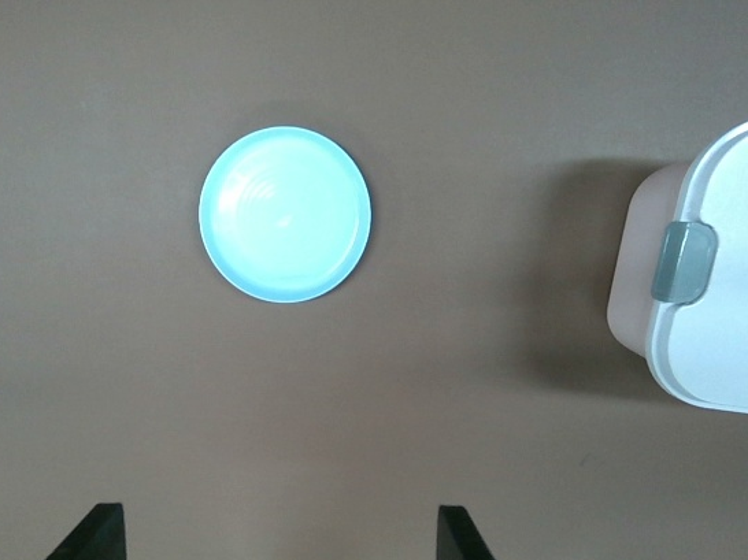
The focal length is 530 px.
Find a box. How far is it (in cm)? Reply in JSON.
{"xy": [700, 274], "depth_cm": 42.1}
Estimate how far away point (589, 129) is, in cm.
54.8
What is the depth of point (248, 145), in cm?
56.2
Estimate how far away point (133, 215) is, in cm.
59.6
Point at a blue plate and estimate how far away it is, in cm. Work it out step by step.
Location: (285, 215)
Edge pixels: (285, 126), (285, 303)
Apparent size = 303 - 126 = 177 px
Actual size ≈ 18.6 cm
Distance from the camera = focal length * actual size / apparent size = 530 * 18.6 / 177 = 55.7 cm
